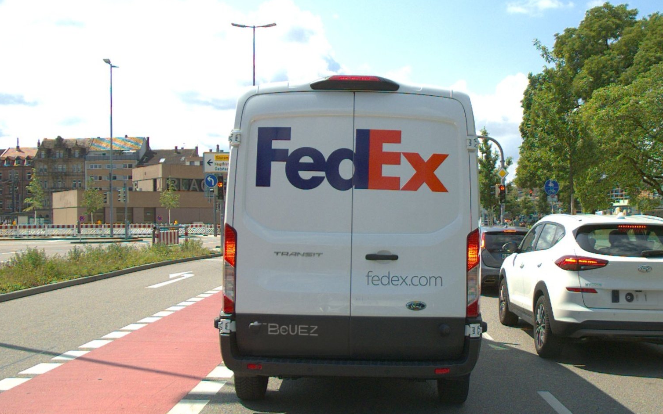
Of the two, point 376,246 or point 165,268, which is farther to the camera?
point 165,268

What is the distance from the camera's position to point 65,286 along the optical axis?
15.4 metres

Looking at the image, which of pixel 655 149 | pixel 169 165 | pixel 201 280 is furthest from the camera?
pixel 169 165

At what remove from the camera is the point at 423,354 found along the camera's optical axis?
5.03 m

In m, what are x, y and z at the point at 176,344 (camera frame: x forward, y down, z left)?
(8.85, 1.62, 1.91)

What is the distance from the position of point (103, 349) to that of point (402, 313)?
4848 millimetres

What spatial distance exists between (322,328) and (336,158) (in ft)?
3.89

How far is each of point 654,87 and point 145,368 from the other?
28.9 meters

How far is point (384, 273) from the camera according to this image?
203 inches

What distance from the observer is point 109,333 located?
32.0 feet

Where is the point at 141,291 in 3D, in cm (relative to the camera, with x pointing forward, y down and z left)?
(1501, 168, 395)

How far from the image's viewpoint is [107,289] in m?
15.4

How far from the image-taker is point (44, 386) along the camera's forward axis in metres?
6.59

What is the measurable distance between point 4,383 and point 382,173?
4159 mm

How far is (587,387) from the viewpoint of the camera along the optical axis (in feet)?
23.0

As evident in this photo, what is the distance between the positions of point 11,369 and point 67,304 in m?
5.55

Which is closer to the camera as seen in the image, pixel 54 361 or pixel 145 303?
pixel 54 361

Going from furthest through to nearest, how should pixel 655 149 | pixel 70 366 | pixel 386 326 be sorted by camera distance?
pixel 655 149 > pixel 70 366 > pixel 386 326

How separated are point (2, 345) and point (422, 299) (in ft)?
19.5

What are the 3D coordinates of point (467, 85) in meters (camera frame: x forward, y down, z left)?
(5.21, -0.85, -1.01)

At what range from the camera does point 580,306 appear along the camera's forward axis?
7.49 m

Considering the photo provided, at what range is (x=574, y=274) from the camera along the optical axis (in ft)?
24.9

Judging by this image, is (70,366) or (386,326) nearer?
(386,326)
